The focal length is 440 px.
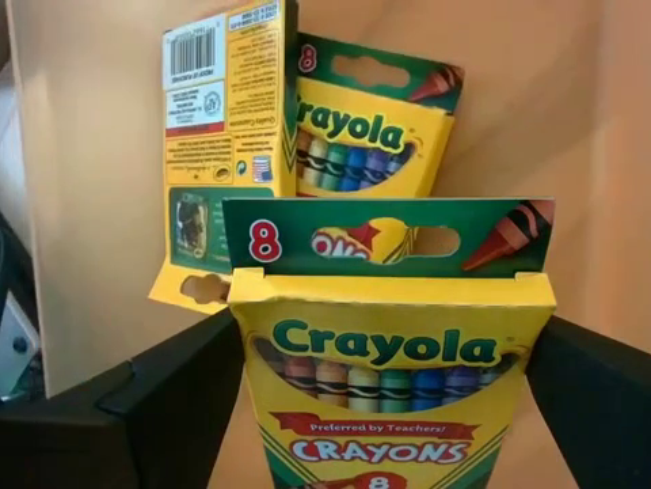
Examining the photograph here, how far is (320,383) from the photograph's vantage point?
0.10m

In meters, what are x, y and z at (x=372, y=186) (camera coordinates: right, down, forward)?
(0.016, -0.020, 0.151)

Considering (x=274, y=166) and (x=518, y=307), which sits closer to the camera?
(x=518, y=307)

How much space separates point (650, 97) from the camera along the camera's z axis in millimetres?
127

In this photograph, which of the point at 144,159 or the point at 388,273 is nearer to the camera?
the point at 388,273

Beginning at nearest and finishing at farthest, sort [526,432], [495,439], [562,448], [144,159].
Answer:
[562,448], [495,439], [526,432], [144,159]

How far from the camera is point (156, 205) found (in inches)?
8.37

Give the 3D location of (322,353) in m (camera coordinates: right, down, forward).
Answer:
(-0.001, 0.024, 0.098)

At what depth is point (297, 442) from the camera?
11.3cm

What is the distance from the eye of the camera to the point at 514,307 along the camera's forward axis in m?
0.09

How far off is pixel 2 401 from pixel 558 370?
0.26m

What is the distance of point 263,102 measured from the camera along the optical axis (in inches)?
6.08

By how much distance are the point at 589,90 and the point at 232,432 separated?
0.20 meters

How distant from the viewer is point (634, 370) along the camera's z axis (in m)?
0.07

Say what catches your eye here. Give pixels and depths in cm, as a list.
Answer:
- crayon box (400,367): 9.7 cm

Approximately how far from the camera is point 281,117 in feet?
0.50

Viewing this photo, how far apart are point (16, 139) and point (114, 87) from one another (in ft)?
0.27

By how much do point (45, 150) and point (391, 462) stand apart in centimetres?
23.8
